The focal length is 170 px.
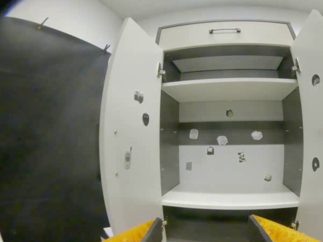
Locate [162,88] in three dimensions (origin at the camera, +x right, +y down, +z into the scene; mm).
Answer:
(2, -133, 612)

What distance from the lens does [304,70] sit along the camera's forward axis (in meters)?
0.35

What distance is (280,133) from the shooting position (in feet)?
1.96

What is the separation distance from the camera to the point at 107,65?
4.149 ft

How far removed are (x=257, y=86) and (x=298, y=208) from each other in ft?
1.57

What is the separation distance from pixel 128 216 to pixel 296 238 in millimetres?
352

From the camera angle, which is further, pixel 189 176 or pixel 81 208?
pixel 81 208

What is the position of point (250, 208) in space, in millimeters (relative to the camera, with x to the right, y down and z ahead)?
(244, 283, 377)

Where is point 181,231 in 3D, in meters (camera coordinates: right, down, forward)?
(0.053, 0.496, 0.549)

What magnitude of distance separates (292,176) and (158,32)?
824mm

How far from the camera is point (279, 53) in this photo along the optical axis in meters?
0.48

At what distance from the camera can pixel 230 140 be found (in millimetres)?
681

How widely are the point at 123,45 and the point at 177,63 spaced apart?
0.38m

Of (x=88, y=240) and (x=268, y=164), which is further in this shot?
(x=88, y=240)

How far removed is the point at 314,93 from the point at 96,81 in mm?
1246

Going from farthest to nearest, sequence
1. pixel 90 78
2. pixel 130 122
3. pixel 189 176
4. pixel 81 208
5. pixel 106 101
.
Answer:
pixel 90 78 > pixel 81 208 > pixel 189 176 > pixel 130 122 > pixel 106 101

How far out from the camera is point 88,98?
3.642 feet

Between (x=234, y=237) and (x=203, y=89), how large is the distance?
646mm

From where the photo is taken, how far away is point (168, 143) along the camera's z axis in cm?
64.8

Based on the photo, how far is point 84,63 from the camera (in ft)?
3.52

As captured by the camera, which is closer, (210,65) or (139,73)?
(139,73)

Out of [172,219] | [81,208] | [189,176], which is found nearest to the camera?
[172,219]

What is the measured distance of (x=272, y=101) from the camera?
63.7cm
